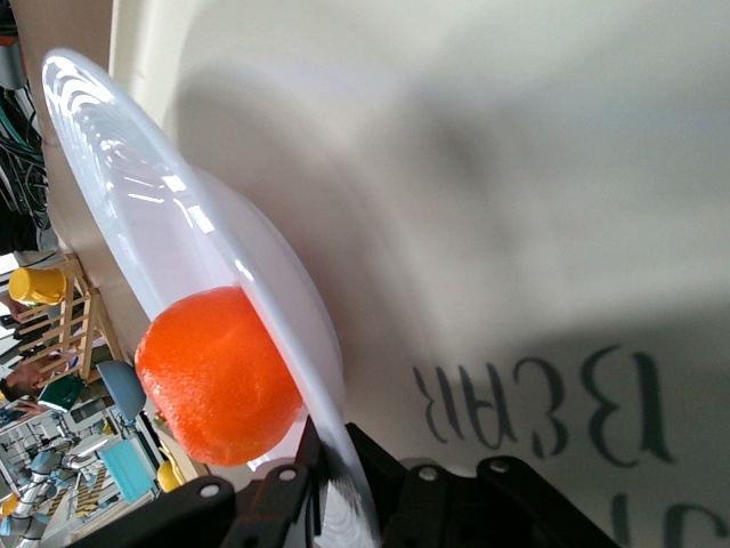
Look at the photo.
Along the viewing direction, how far away is the orange @ column 217, row 377? (in inches)
~5.9 inches.
Which is closer to where the photo was taken from, the spot at column 110, row 216 or the tray @ column 513, row 171?
The tray @ column 513, row 171.
Measure how far the tray @ column 513, row 171 and the orange @ column 217, row 377 are from each other. (in inches)
~4.5 inches.
Could you tell me how far apart the spot at column 508, row 400 and the spot at column 349, row 454 really are? (in inches)
~1.8 inches.
I need to know: is the spot at column 616, row 107 nearer the camera than the spot at column 74, row 307 is?
Yes.
how far away is the spot at column 349, row 454 from the camera in this shot
(in inches)
~4.6 inches.
